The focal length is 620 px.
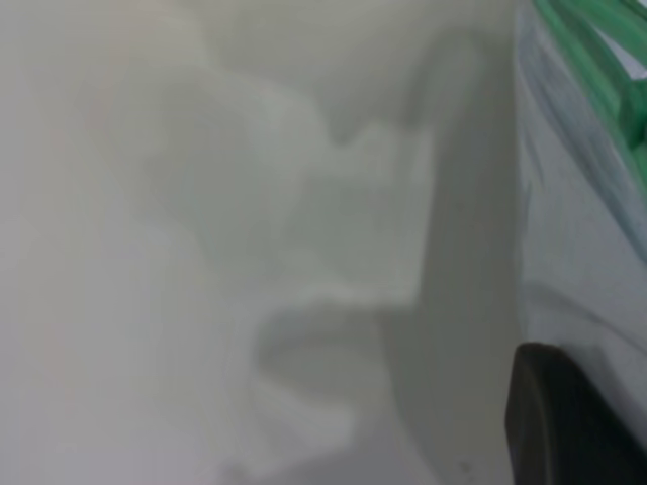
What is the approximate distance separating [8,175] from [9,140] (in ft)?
0.038

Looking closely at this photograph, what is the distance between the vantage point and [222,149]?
0.659 ft

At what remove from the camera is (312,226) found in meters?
0.197

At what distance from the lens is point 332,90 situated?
0.203 meters

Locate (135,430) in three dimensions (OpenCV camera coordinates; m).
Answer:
(-0.059, 0.055, 0.189)

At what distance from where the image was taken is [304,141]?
20.1 centimetres

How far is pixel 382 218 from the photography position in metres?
0.197

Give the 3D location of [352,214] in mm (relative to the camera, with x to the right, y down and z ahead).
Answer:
(7, -11, 197)

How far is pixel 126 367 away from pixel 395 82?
0.124 meters

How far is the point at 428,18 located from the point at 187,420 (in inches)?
5.90

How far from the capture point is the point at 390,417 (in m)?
0.189

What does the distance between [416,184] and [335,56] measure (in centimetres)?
5.0

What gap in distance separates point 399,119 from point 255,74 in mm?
50

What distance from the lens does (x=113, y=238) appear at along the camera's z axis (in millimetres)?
198

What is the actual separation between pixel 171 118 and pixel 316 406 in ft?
0.339

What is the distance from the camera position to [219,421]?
0.189 meters

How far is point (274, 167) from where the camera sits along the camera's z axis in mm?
200

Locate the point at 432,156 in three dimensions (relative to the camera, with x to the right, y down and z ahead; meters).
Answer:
(0.033, -0.030, 0.199)
